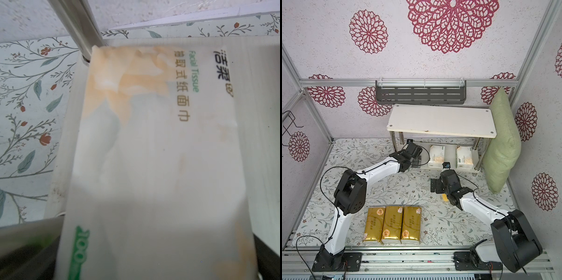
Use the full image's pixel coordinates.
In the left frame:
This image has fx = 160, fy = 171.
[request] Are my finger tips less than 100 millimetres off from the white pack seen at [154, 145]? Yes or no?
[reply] Yes.
